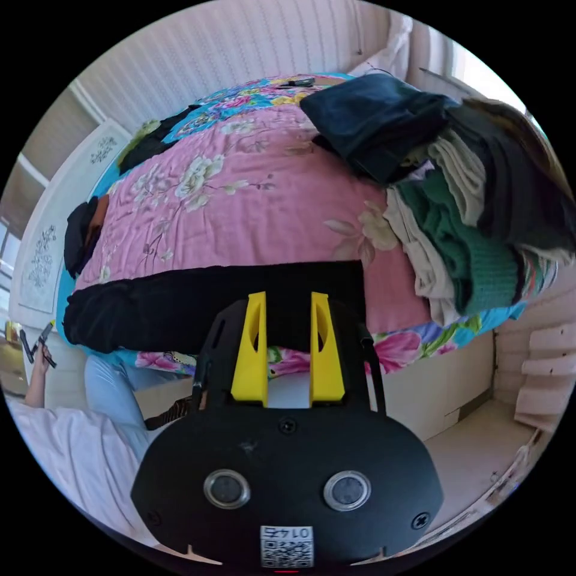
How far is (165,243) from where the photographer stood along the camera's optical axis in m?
0.279

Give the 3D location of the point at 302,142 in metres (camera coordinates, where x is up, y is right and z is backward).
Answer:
(0.351, 0.028, -0.295)

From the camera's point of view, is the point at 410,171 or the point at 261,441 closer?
the point at 261,441

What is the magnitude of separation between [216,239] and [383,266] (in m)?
0.262

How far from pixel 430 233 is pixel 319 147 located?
297 mm

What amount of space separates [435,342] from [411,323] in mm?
69

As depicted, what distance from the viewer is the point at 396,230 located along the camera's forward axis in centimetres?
21.8

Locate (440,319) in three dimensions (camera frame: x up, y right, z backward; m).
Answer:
(-0.034, 0.207, -0.175)

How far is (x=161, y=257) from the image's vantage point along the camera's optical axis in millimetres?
273

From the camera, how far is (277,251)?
235 mm

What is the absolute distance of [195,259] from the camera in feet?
0.839

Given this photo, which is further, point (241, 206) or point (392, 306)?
point (241, 206)

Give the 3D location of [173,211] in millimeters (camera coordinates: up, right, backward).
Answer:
(187, -261, -299)

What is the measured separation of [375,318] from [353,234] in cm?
12.4

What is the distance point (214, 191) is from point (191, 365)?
339 millimetres

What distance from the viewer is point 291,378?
9.70 inches

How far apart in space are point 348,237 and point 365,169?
0.439 feet

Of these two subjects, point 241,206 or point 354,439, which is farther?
point 241,206

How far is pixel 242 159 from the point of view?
30.3 cm

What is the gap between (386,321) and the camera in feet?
0.682

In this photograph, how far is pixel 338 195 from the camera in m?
0.245
